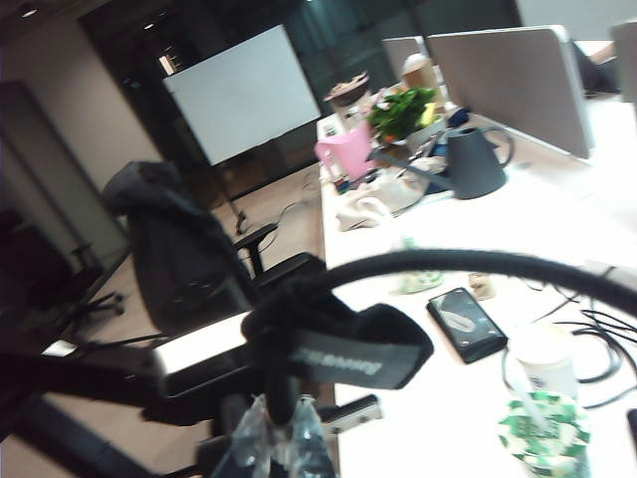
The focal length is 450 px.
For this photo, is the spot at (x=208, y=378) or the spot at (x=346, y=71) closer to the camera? spot at (x=208, y=378)
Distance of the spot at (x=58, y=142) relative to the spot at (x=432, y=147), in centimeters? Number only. 468
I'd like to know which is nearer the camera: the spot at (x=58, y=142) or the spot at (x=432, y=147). spot at (x=432, y=147)
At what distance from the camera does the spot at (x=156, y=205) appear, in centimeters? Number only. 154
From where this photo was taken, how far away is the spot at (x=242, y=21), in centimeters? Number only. 450
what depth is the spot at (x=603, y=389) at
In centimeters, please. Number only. 58
